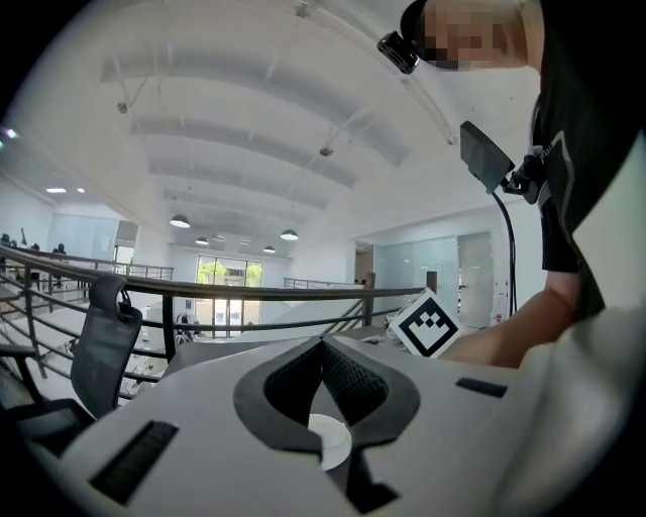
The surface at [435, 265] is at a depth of 149.1 inches.
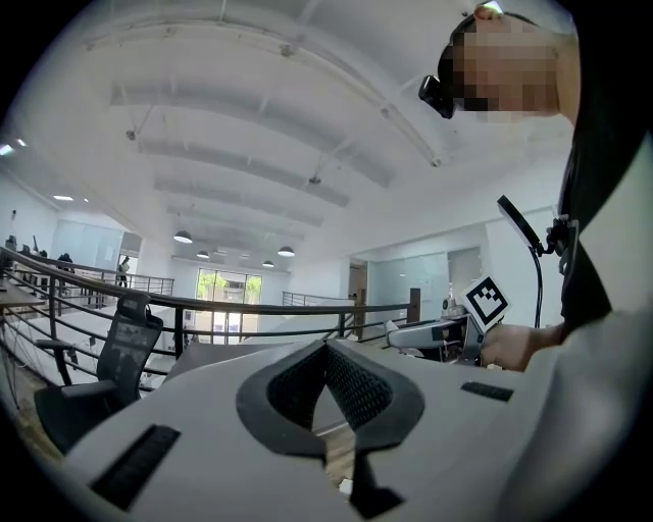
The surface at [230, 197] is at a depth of 159.1 inches.
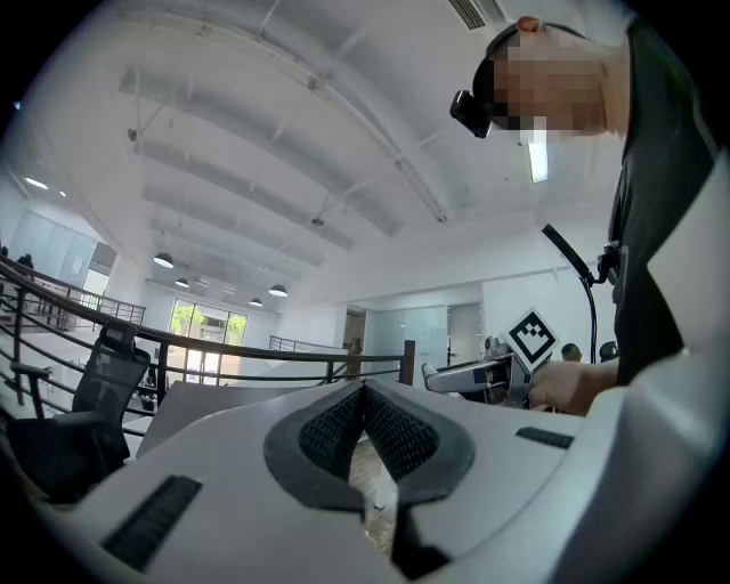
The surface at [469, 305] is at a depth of 167.4 inches.
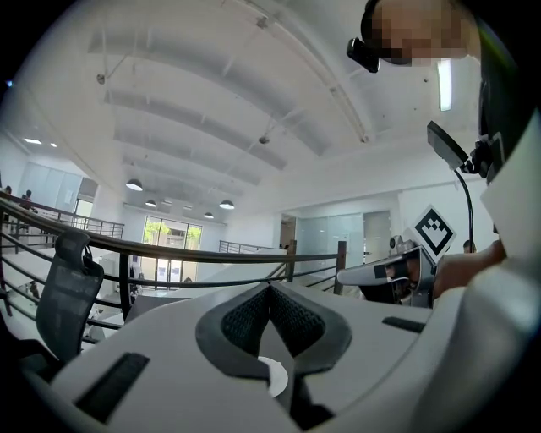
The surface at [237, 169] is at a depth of 182.8 inches.
